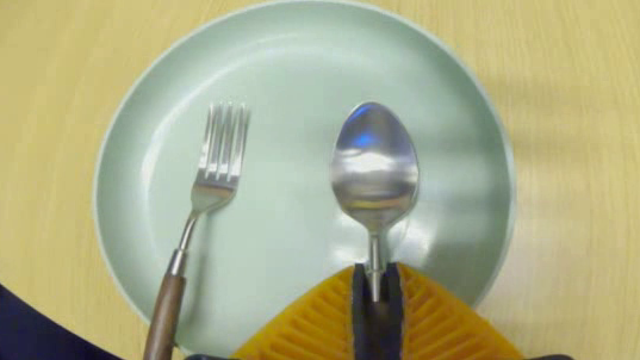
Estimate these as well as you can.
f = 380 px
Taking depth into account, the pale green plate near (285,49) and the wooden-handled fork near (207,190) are 0.094 m apart.
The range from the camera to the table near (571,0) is 0.180 m.
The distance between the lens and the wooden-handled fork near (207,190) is 0.189 m.
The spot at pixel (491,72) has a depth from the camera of 0.185 m.
